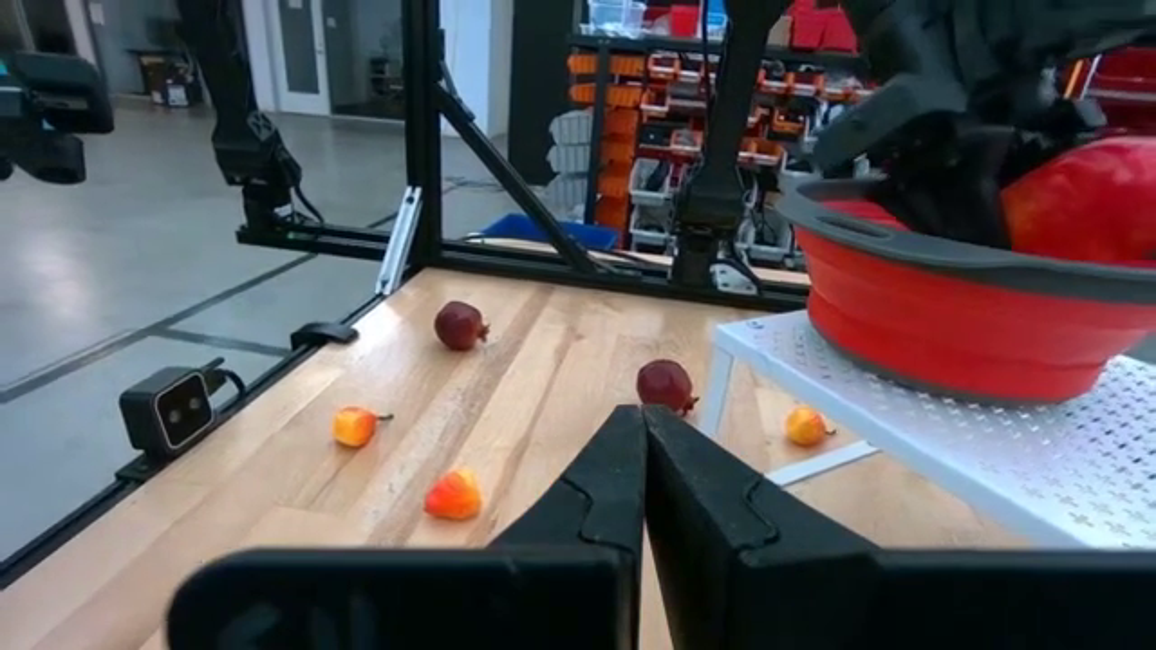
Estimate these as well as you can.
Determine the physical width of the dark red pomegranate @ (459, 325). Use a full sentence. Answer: The dark red pomegranate @ (459, 325) is approximately 4.6 cm in width.
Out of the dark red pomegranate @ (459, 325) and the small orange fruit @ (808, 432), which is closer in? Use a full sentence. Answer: Of the small orange fruit @ (808, 432) and the dark red pomegranate @ (459, 325), the one nearer the lens is the small orange fruit.
